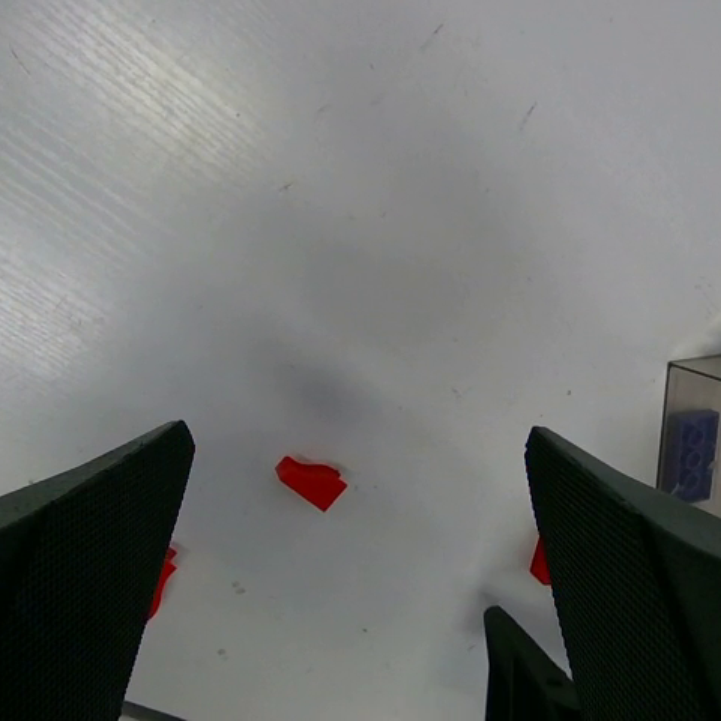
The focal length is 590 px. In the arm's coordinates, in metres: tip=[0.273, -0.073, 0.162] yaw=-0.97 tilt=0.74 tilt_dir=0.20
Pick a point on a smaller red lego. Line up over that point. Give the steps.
Smaller red lego: at (316, 481)
Spot straight below the gripper: (266, 340)
Offset right in the picture ~ 0.022 m
Offset up in the picture ~ -0.073 m
Picture right, in the arm's axes = (cos(yaw), sin(yaw)) = (cos(-0.97), sin(-0.97)) = (0.565, -0.825)
Picture up, in the arm's axes = (-sin(yaw), cos(yaw)) = (0.825, 0.565)
Move = offset right * picture right + offset up * picture up = 0.022 * (0.565, -0.825) + (-0.073) * (0.825, 0.565) = (-0.048, -0.059) m
New position = tip + move = (0.273, -0.073) + (-0.048, -0.059) = (0.225, -0.132) m
Length of the move = sqrt((-0.048)**2 + (-0.059)**2) = 0.076 m
Lined up to begin with (within 0.02 m)? 0.076 >= 0.02, so no
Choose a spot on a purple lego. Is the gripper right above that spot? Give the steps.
Purple lego: at (690, 428)
Spot straight below the gripper: (266, 340)
Offset right in the picture ~ 0.256 m
Offset up in the picture ~ -0.065 m
Picture right, in the arm's axes = (cos(yaw), sin(yaw)) = (cos(-0.97), sin(-0.97)) = (0.565, -0.825)
Picture up, in the arm's axes = (-sin(yaw), cos(yaw)) = (0.825, 0.565)
Move = offset right * picture right + offset up * picture up = 0.256 * (0.565, -0.825) + (-0.065) * (0.825, 0.565) = (0.091, -0.248) m
New position = tip + move = (0.273, -0.073) + (0.091, -0.248) = (0.364, -0.321) m
Length of the move = sqrt(0.091**2 + (-0.248)**2) = 0.264 m
Lined up (within 0.02 m)? 0.264 >= 0.02, so no
